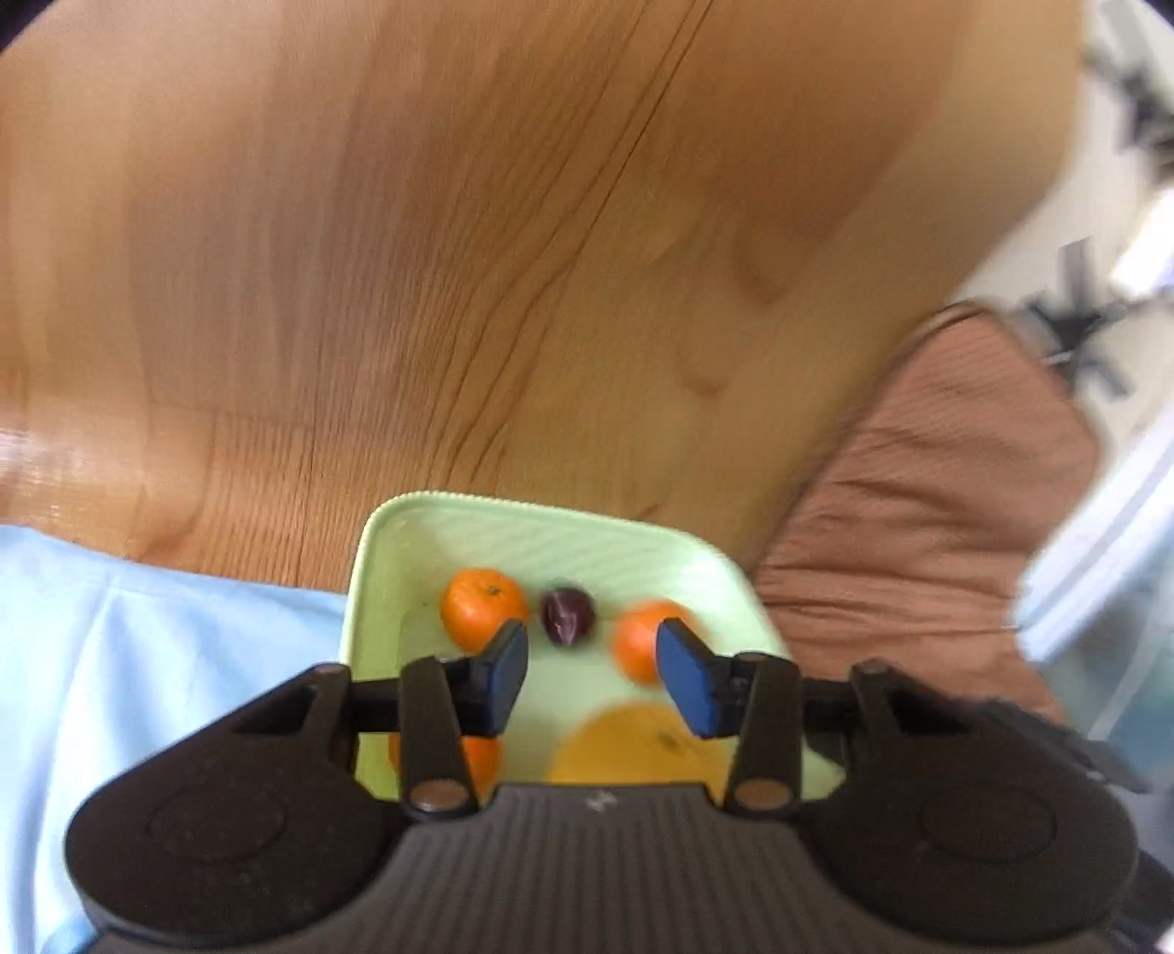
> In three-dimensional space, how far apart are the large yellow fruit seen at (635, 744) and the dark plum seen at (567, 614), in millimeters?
About 84 millimeters
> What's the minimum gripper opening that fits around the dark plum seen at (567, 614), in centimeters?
About 2.5 centimeters
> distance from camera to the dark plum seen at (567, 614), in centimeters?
About 22.9 centimeters
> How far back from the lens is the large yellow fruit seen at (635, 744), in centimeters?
About 15.3 centimeters
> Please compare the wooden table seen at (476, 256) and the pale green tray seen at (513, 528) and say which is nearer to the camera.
The wooden table
